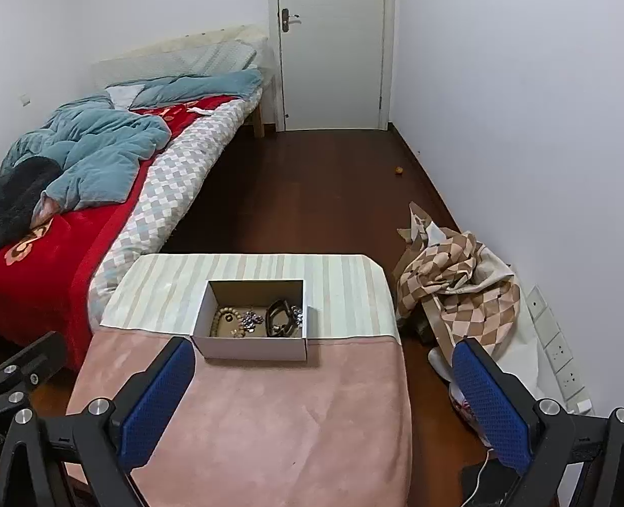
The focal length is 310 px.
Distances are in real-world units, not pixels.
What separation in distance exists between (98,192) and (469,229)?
4.645ft

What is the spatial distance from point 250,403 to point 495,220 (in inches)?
39.79

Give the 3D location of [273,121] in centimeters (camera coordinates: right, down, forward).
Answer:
(-33.1, -110.2, 244.4)

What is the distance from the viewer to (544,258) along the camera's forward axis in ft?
2.34

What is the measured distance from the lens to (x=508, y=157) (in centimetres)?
86.0

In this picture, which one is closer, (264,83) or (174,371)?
(174,371)

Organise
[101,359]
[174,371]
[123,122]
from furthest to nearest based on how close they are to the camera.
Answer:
1. [123,122]
2. [101,359]
3. [174,371]

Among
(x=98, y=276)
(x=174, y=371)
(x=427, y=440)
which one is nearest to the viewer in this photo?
(x=174, y=371)

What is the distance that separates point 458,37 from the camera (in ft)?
3.31

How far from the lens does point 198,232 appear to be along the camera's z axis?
4.917 feet

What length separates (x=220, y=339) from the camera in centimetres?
45.1

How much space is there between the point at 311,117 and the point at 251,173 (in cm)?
87.7

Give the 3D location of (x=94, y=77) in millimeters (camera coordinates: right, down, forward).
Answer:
(-1952, -1552, 1926)

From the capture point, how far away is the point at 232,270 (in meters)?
0.66

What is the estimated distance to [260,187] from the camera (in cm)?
181.0

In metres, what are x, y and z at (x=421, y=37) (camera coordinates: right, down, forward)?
(0.637, -1.280, 1.431)

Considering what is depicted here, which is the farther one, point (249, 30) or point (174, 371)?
point (249, 30)

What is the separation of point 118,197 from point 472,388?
97.1 centimetres

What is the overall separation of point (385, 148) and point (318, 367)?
2.03 meters

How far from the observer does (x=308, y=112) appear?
2397 millimetres

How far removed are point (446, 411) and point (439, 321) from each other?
295mm

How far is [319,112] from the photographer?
2.40 m

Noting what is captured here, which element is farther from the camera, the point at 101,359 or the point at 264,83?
the point at 264,83
